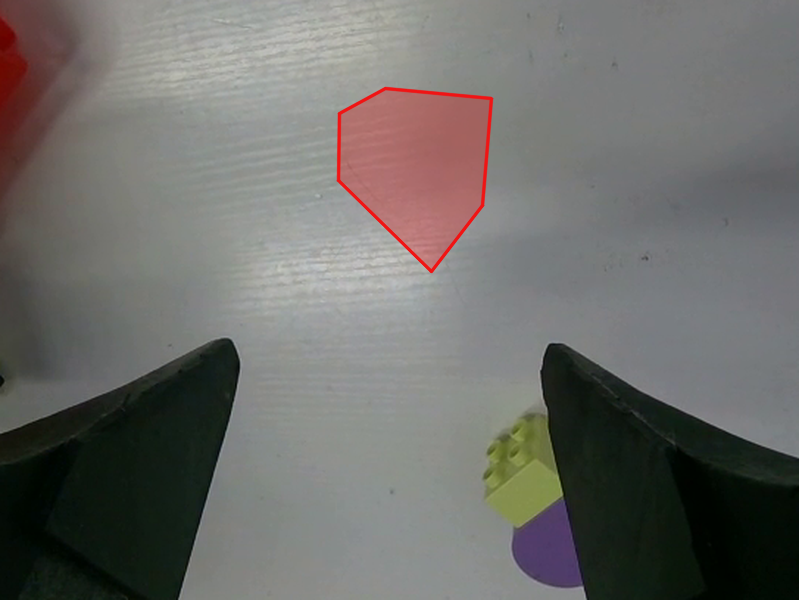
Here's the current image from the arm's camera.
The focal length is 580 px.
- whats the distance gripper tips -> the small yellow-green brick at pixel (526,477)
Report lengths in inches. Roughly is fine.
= 4
